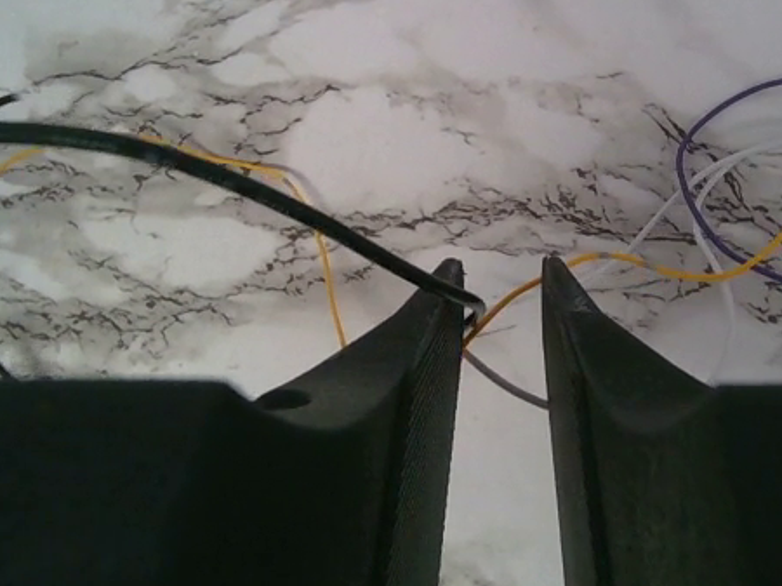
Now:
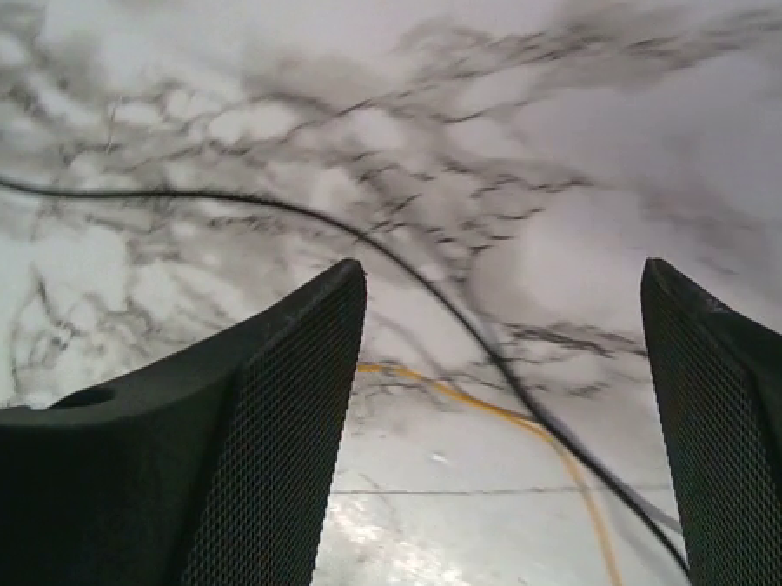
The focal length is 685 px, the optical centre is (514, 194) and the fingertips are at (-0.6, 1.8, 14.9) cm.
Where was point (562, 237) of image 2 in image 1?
[320, 139]
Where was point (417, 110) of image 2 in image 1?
[184, 59]
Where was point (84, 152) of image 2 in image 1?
out of view
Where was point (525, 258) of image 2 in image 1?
[291, 164]
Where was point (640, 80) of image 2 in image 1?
out of view
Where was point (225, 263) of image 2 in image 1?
[19, 237]
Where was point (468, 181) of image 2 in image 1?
[234, 110]
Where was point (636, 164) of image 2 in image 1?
[377, 61]
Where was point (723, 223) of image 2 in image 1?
[458, 93]
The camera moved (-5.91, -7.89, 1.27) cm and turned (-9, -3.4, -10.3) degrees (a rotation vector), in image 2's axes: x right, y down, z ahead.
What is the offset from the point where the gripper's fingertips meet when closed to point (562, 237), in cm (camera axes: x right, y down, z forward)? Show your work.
Same point in image 1: (320, 139)
Lens distortion: small
Without the rotation = (320, 139) rotated by (9, 3.4, 10.3) degrees = (381, -1)
Parallax in y = -1 - 237 = -238 px
Pixels from centre = -1 - 194 = -195 px
Depth = (focal length × move down - pixels from centre × move ahead) / parallax = (685 × (-7.89) - (-195) × 1.27) / (-238) = (-5404.65 - (-247.65)) / (-238) = -5157 / (-238) = 21.7 cm
Right of the camera = (x - centre x) × depth / focal length = (562 - 514) × 21.7 / 685 = 1.5 cm
Down from the camera = (y - centre y) × depth / focal length = (237 - 194) × 21.7 / 685 = 1.4 cm
From the fingertips = (right, down, depth) - fingertips = (1.5, 1.4, 21.7) - (-0.6, 1.8, 14.9) = (2.1, -0.4, 6.8) cm
Between the fingers? no
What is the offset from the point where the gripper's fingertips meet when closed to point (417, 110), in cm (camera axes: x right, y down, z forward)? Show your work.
Same point in image 1: (184, 59)
Lens distortion: small
Without the rotation = (184, 59) rotated by (9, 3.4, 10.3) degrees = (257, -108)
Parallax in y = -108 - 110 = -218 px
Pixels from centre = -108 - 194 = -302 px
Depth = (focal length × move down - pixels from centre × move ahead) / parallax = (685 × (-7.89) - (-302) × 1.27) / (-218) = (-5404.65 - (-383.54)) / (-218) = -5021.11 / (-218) = 23.0 cm
Right of the camera = (x - centre x) × depth / focal length = (417 - 514) × 23.0 / 685 = -3.3 cm
Down from the camera = (y - centre y) × depth / focal length = (110 - 194) × 23.0 / 685 = -2.8 cm
From the fingertips = (right, down, depth) - fingertips = (-3.3, -2.8, 23.0) - (-0.6, 1.8, 14.9) = (-2.7, -4.6, 8.1) cm
Between the fingers? no
